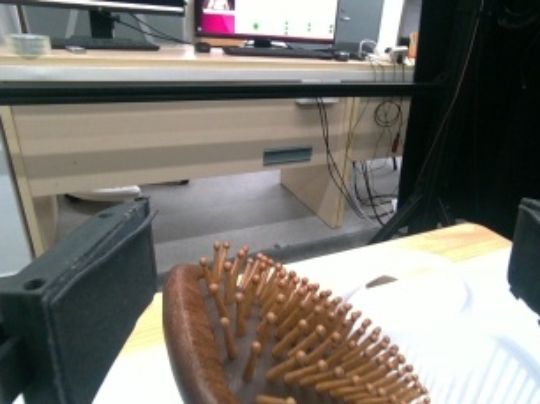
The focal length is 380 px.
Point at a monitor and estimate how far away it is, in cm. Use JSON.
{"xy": [265, 11], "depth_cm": 155.9}
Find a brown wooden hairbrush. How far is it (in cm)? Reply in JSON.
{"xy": [269, 343], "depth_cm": 11.5}
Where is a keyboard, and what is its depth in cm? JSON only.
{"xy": [90, 43], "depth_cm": 132.6}
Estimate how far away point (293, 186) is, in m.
2.048
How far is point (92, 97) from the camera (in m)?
0.867
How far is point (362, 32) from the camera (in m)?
4.569
